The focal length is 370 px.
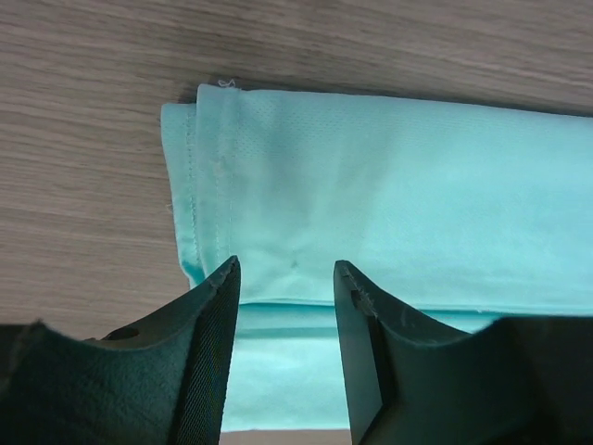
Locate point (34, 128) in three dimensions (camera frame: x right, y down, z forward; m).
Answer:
(-0.109, -0.040, 0.149)

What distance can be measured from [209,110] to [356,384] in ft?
0.36

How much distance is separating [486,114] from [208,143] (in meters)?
0.12

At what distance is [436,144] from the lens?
15.6cm

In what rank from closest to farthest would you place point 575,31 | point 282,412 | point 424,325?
point 424,325, point 575,31, point 282,412

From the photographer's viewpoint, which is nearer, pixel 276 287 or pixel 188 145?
pixel 188 145

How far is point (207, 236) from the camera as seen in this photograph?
0.559 ft

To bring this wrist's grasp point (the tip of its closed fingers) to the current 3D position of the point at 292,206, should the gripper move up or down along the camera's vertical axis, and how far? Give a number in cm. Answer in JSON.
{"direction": "up", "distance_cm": 2.7}

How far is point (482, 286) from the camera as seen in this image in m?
0.20

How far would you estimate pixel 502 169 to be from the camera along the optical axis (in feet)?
0.55

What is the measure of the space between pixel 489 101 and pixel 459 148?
0.02 m

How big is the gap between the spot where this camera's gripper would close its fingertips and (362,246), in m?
0.05

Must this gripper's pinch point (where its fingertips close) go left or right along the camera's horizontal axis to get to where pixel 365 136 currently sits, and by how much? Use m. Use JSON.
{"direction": "right", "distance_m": 0.032}

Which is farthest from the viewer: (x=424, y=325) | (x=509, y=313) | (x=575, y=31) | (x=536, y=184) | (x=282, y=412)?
(x=282, y=412)

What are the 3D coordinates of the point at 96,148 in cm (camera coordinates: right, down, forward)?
(-8.6, -3.2, 15.4)

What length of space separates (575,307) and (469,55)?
6.66 inches

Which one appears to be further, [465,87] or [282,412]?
[282,412]

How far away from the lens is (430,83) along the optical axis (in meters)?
0.15

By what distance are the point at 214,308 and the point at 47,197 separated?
4.67 inches

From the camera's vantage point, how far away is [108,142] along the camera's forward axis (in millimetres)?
153

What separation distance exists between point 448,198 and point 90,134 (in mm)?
163

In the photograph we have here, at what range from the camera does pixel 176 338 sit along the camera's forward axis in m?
0.07

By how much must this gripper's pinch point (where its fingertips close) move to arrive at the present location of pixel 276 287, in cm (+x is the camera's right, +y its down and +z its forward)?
(-0.8, 1.5, 4.1)

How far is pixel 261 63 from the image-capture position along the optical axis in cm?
14.2

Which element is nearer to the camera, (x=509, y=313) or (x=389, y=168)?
(x=389, y=168)

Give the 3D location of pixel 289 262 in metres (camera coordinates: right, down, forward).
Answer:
(-0.004, 0.019, 0.184)

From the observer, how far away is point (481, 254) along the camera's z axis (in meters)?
0.19
